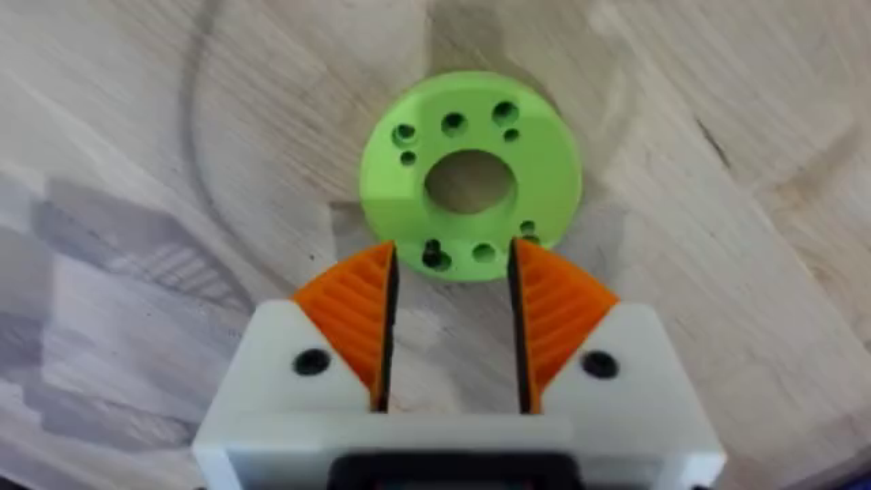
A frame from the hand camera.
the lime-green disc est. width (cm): 8.6
